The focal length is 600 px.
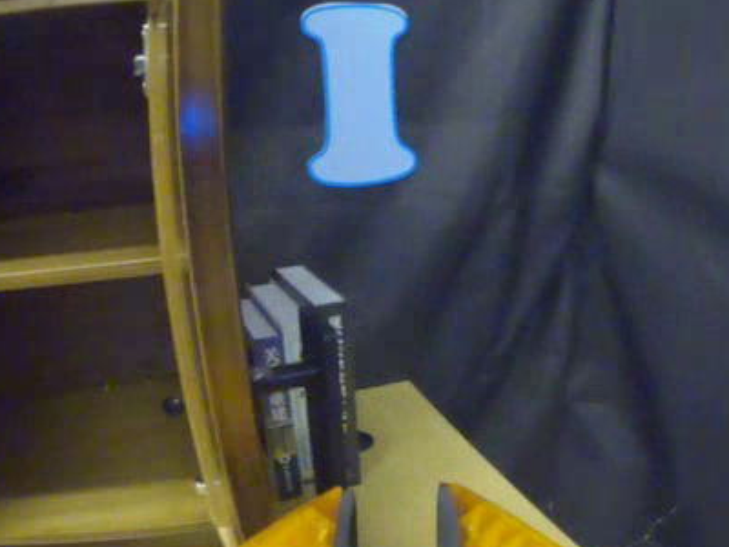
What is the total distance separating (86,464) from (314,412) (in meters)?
0.296

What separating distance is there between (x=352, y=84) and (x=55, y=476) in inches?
28.13

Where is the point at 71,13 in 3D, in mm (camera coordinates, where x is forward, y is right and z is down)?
(360, -224, -219)

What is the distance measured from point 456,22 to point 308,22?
254mm

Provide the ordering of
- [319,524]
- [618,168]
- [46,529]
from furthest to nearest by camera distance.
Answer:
[618,168] > [46,529] > [319,524]

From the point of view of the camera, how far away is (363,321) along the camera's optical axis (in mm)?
950

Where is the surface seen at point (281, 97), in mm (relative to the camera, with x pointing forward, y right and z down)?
(800, -121, -287)

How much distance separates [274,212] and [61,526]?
1.846ft

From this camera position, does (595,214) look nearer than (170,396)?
No

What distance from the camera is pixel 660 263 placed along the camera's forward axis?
86.7cm

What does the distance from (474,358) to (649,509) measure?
0.504 m

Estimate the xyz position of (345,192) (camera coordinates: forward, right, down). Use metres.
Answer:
(0.887, -0.030, -0.141)

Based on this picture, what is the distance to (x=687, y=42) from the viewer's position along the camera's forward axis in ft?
2.418

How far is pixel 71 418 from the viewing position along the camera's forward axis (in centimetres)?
65.8

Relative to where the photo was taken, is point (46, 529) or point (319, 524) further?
point (46, 529)

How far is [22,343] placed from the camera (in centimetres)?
71.1

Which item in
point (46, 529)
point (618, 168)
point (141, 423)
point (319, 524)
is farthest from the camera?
point (618, 168)

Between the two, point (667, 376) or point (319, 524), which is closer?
point (319, 524)

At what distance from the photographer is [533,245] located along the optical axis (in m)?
1.035

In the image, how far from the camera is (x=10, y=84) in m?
0.571

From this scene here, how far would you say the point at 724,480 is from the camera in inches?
31.13

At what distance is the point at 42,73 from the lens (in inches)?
22.94

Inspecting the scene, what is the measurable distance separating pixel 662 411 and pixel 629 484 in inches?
9.13
